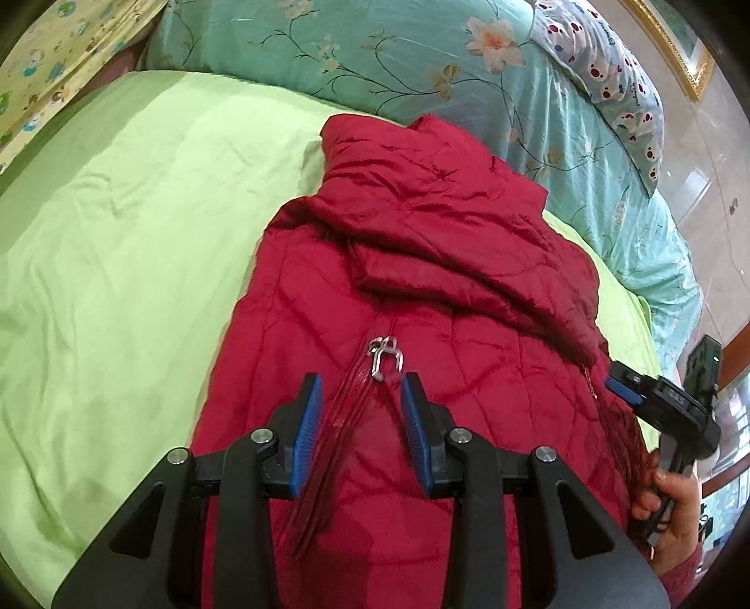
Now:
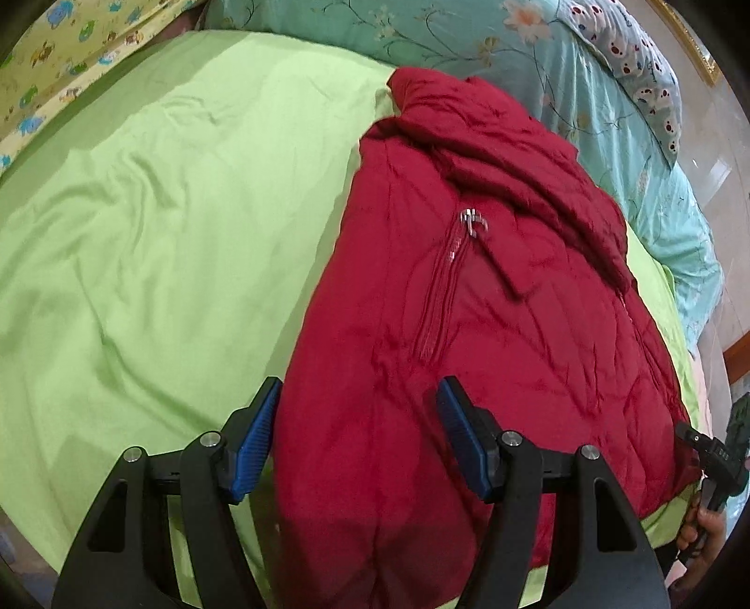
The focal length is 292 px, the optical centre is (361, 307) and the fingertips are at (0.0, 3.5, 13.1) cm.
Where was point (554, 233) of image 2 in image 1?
[504, 327]
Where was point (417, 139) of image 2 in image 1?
[333, 227]
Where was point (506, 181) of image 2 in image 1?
[440, 283]
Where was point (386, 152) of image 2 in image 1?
[282, 260]
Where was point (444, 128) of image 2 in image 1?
[363, 213]
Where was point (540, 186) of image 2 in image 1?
[488, 278]
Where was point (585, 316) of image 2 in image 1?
[528, 431]
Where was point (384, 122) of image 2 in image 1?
[293, 206]
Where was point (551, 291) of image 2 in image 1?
[481, 419]
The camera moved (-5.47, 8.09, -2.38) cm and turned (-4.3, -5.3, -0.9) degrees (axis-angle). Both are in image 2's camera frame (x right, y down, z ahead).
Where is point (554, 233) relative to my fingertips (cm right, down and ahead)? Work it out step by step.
Match in image 1: (504, 327)
Lens distortion: too large to triangulate
Estimated depth ~ 25.4 cm
Right of the camera ~ 20.7 cm
Down from the camera ~ -8.0 cm
Offset = (right, down, depth) - fingertips = (20.7, -8.0, 25.4) - (0.0, 3.5, 13.1) = (20.7, -11.5, 12.3) cm
Between the fingers? no
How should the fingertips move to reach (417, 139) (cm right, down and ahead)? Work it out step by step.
Match in image 1: (333, 227)
Lens distortion: too large to triangulate
Estimated depth ~ 23.8 cm
Right of the camera ~ 5.3 cm
Down from the camera ~ -15.8 cm
Offset = (right, down, depth) - fingertips = (5.3, -15.8, 23.8) - (0.0, 3.5, 13.1) = (5.3, -19.3, 10.7) cm
Between the fingers? no
